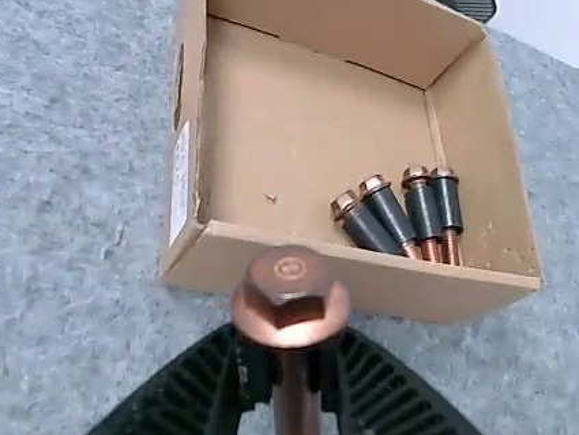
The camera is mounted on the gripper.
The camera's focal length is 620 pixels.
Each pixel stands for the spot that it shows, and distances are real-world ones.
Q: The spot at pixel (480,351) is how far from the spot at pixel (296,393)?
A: 266 mm
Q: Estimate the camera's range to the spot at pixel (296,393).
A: 123 mm
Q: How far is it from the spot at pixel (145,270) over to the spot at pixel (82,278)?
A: 29 mm
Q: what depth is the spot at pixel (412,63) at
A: 421 mm
